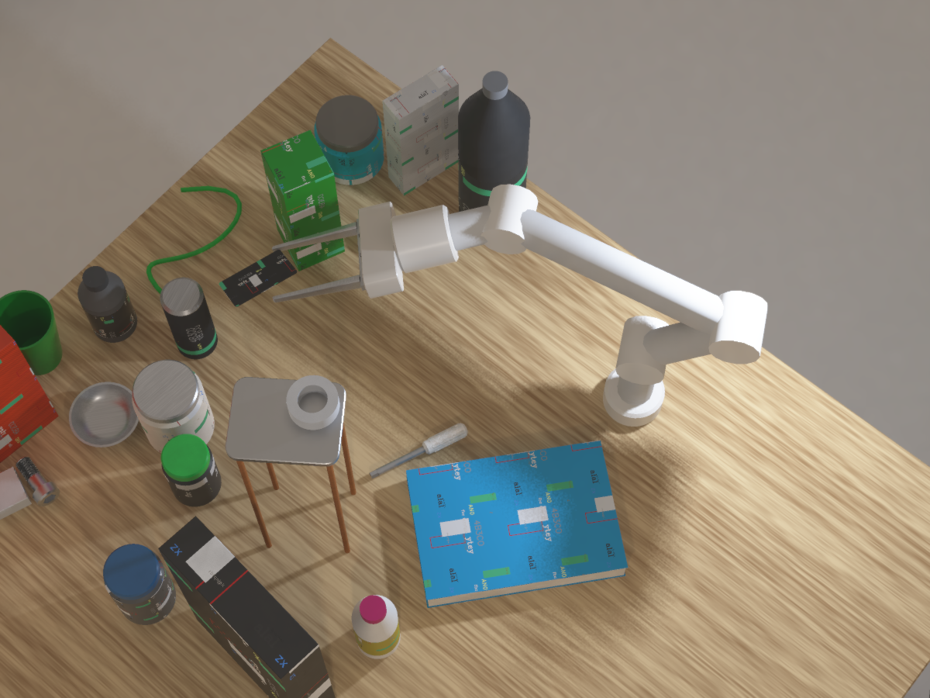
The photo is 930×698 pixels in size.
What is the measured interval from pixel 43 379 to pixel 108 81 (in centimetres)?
132.9

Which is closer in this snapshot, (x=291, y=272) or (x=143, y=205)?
(x=291, y=272)

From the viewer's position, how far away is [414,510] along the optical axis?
195.8 cm

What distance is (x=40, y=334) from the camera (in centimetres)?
209.0

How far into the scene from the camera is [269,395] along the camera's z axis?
171.6cm

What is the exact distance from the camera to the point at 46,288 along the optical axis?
3.053 metres

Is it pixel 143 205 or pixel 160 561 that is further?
pixel 143 205

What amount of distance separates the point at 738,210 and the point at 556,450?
1.271 meters

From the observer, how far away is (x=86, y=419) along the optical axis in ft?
6.692

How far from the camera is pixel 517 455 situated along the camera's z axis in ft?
6.523

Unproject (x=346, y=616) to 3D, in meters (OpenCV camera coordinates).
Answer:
(-0.142, 0.320, 1.937)

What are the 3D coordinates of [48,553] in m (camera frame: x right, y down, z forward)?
(-0.508, 0.249, 1.970)

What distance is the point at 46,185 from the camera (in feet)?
10.334

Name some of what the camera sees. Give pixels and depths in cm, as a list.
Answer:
- jar (171, 403): 192.3 cm
- screwdriver (426, 447): 201.1 cm

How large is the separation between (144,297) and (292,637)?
643 mm

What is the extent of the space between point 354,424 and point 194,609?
321 mm

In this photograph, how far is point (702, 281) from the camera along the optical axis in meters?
3.059

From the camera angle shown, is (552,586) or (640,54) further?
(640,54)
